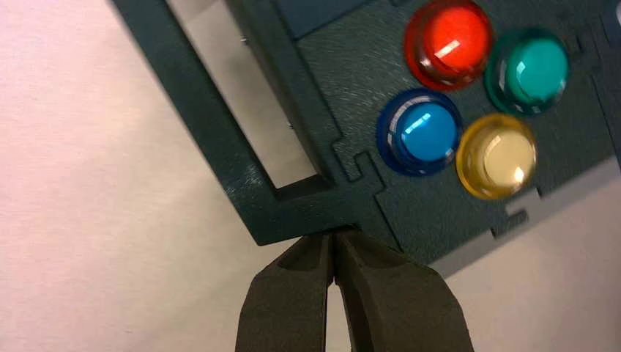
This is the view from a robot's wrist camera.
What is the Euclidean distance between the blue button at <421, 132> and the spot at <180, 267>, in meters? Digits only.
0.173
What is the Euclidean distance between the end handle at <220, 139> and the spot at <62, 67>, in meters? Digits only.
0.145
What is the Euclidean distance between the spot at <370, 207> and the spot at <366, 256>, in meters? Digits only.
0.029
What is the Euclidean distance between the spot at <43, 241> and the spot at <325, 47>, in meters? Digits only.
0.208
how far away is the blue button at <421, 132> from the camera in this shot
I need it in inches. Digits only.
4.5
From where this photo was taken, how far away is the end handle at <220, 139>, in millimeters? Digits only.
108
